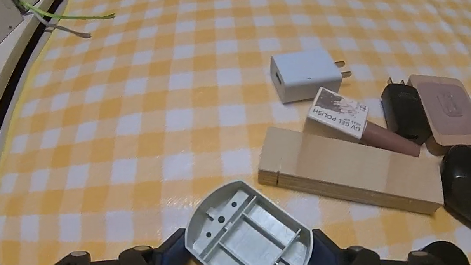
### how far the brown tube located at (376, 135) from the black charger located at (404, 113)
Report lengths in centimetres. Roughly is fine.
About 4 cm.

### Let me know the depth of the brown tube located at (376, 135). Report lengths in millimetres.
About 188 mm.

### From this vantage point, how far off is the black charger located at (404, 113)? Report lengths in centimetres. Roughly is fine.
About 20 cm.

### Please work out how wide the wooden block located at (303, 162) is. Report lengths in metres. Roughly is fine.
About 0.04 m.

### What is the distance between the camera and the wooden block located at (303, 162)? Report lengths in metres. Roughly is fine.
About 0.17 m.

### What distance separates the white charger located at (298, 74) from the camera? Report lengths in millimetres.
About 203 mm.

